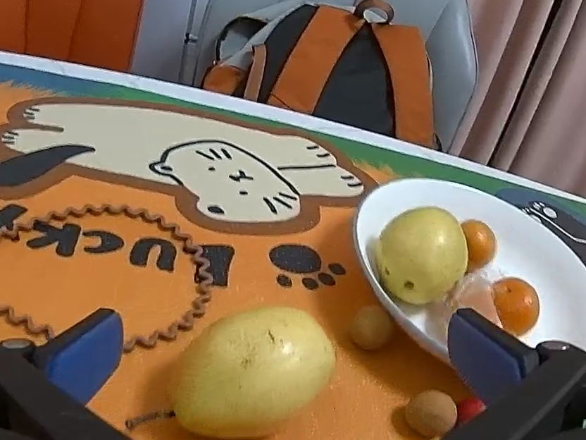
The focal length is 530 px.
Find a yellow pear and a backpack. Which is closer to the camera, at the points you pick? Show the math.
Yellow pear: pixel (256, 367), depth ≈ 21.4 cm
Backpack: pixel (349, 68), depth ≈ 78.2 cm
Compare the depths: 21.4 < 78.2
Closer to the camera: yellow pear
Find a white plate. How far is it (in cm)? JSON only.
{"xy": [572, 309], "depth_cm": 34.9}
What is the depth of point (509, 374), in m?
0.103
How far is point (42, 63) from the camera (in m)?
0.524
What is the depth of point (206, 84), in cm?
79.1
